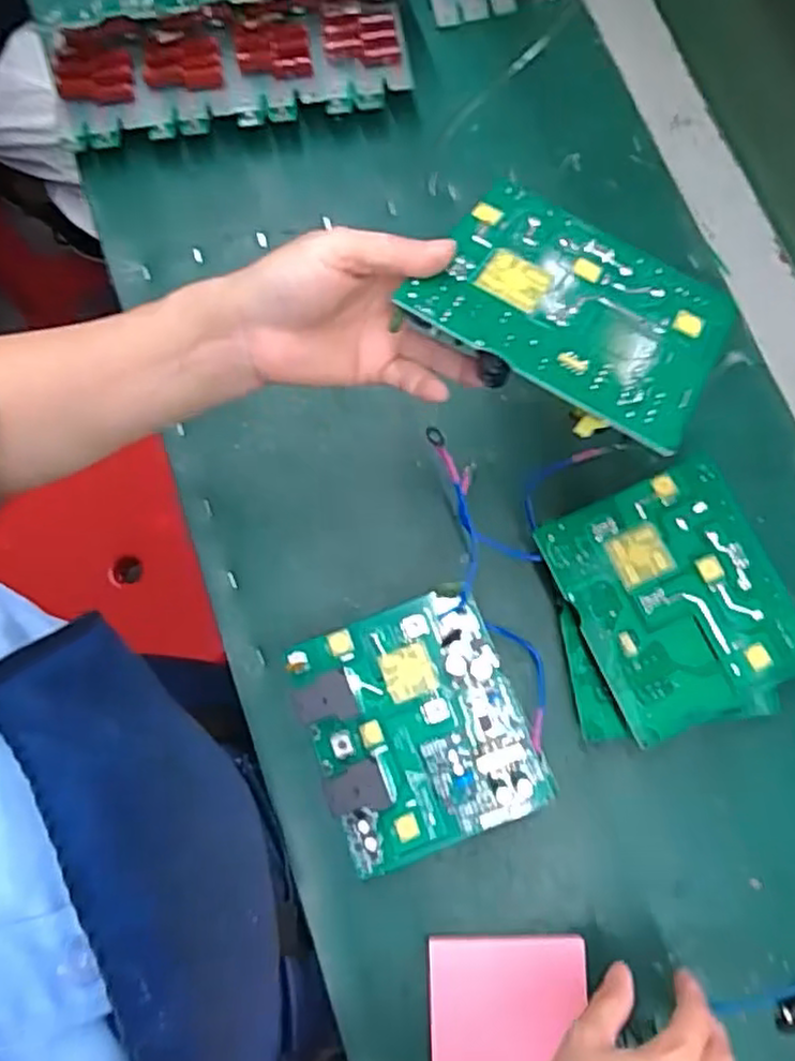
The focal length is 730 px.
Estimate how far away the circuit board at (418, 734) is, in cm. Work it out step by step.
Endpoints: (370, 616), (462, 841)
True span ≈ 13.9 cm
Span in the image = sqrt((462 - 370)^2 + (841 - 616)^2) = 243 px
Depth = focal length * true span / span in the image = 730 * 13.9 / 243 = 41.8 cm
